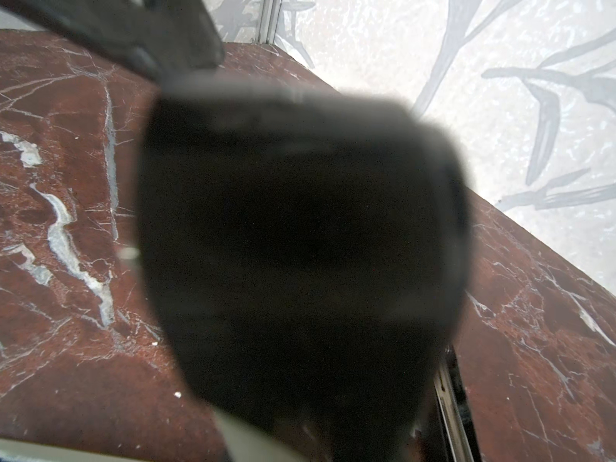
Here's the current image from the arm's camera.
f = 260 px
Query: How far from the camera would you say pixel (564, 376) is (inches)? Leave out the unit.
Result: 9.6
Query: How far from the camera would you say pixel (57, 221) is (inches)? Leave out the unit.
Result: 7.0
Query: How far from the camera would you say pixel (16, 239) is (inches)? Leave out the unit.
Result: 6.3
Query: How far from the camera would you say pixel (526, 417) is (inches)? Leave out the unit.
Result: 8.0
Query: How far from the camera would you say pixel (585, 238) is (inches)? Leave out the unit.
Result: 15.2
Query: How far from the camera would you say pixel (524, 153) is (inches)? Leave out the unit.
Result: 15.8
